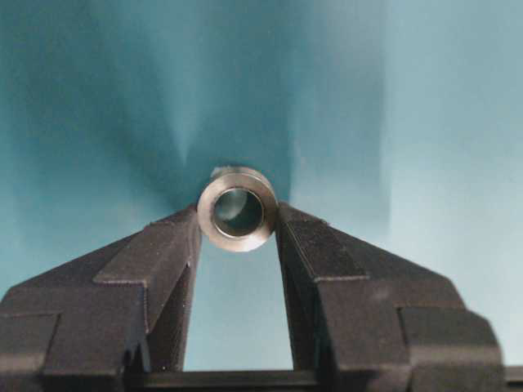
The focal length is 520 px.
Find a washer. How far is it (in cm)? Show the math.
Location: (238, 238)
Endpoints: (232, 250), (241, 167)
Span in the image = √((241 − 232)² + (250 − 167)²) = 83 px
Real span ≈ 2.2 cm
Depth = focal length × real span ÷ span in the image = 520 × 2.2 ÷ 83 = 13.8 cm
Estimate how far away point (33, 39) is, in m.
0.131
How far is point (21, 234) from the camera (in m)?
0.143
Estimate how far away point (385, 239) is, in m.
0.145
